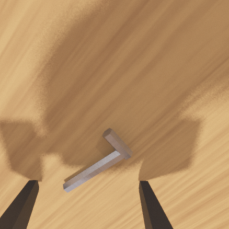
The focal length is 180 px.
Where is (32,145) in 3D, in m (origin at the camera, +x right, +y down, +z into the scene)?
(-0.049, 0.018, 0.105)

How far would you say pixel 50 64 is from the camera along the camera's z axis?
0.086 m

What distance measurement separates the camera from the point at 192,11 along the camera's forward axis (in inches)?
3.18

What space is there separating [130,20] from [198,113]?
0.196ft

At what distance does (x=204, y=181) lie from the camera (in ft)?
0.413

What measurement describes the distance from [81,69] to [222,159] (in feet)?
0.330

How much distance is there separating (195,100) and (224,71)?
1.8 centimetres

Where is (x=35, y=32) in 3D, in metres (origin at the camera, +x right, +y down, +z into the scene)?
(-0.035, -0.036, 0.079)

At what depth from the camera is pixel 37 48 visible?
0.271 ft

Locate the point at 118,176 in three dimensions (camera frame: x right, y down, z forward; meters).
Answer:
(0.002, 0.040, 0.120)

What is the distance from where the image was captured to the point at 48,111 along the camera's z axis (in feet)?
0.316

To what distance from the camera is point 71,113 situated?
0.098 m

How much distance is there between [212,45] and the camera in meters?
0.088

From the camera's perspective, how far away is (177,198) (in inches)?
5.21

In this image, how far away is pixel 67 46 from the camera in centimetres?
8.3
